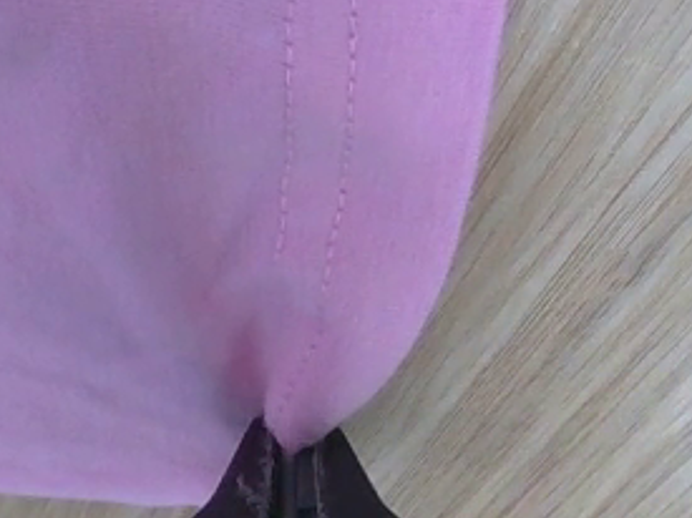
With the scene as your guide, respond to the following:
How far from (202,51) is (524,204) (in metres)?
0.041

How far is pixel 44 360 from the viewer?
0.440ft

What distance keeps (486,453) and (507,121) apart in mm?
60

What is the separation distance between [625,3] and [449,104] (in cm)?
2.0

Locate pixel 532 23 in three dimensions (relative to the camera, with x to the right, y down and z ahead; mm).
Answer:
(19, -24, 101)

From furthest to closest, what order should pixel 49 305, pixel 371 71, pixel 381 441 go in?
pixel 381 441 → pixel 49 305 → pixel 371 71

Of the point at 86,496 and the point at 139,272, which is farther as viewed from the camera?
the point at 86,496

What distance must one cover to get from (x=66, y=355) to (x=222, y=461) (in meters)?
0.030

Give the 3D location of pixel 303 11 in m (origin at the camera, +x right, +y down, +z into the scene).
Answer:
(-0.004, -0.025, 0.100)

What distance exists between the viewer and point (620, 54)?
103 mm

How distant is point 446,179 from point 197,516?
0.153 feet

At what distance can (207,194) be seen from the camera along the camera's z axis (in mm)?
116

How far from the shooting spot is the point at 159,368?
135 millimetres

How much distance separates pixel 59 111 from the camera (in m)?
0.108

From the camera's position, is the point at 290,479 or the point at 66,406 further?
the point at 66,406

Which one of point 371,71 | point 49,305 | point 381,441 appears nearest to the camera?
point 371,71

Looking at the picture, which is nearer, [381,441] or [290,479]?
[290,479]

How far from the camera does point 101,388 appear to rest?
138mm

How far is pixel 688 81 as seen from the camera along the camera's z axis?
106 mm

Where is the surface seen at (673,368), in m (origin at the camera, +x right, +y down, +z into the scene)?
(0.045, 0.015, 0.136)

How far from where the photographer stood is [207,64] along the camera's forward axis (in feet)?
0.343

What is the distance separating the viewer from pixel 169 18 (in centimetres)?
10.1

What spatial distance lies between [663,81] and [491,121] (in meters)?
0.018
